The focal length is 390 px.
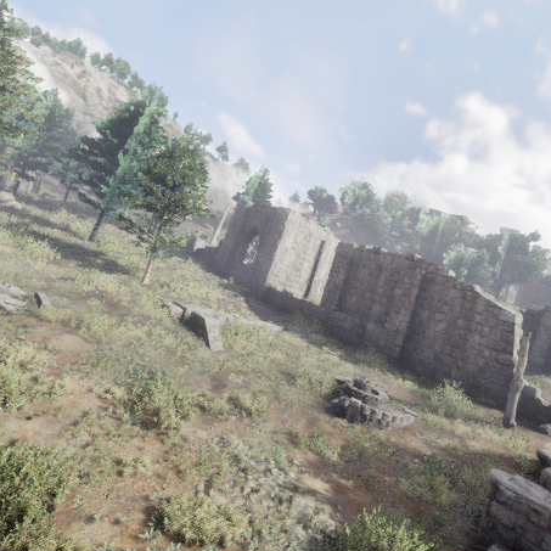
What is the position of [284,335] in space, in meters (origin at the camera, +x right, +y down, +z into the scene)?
(0.54, 3.09, 20.74)

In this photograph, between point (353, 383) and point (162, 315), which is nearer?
point (353, 383)

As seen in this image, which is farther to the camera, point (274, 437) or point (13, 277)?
point (13, 277)

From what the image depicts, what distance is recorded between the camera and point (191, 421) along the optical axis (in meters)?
10.6

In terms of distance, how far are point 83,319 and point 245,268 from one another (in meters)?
17.4

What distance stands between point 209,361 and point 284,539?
7.70 m

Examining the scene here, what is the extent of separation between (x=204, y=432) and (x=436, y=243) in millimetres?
57550

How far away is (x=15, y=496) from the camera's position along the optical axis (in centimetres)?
652

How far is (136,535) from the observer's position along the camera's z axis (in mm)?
6745

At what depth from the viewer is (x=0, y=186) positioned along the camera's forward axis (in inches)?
1613

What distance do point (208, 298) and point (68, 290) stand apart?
8.13 meters

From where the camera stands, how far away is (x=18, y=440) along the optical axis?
8.01 metres

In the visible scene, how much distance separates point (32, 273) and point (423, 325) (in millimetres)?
18315

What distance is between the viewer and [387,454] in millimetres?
11108

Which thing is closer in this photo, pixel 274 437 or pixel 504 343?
pixel 274 437

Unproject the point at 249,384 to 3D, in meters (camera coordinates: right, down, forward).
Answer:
(-0.81, 3.73, 13.76)

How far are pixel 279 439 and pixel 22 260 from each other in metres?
14.3

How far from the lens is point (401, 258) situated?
71.3 ft

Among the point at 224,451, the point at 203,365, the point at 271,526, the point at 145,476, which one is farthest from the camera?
the point at 203,365

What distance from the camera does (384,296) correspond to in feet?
72.3

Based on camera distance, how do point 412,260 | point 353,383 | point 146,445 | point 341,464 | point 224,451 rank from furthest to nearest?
point 412,260, point 353,383, point 341,464, point 224,451, point 146,445

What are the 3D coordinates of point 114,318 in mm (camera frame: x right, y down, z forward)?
(-5683, 1486, 14683)

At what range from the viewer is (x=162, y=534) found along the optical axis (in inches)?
276
